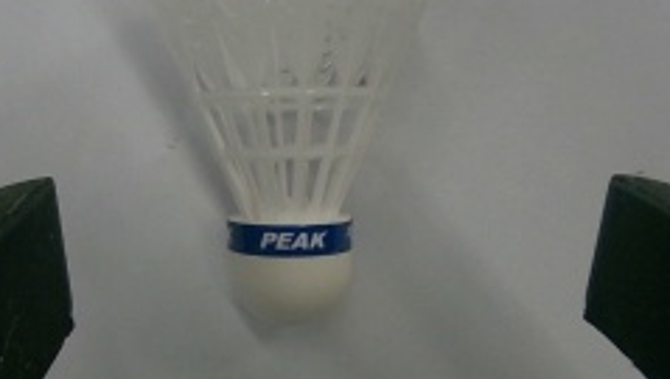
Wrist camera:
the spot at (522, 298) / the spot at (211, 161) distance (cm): 7.8
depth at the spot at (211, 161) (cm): 14.3
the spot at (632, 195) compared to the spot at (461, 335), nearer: spot at (632, 195)
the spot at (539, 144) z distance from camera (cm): 14.7
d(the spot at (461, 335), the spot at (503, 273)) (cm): 1.7
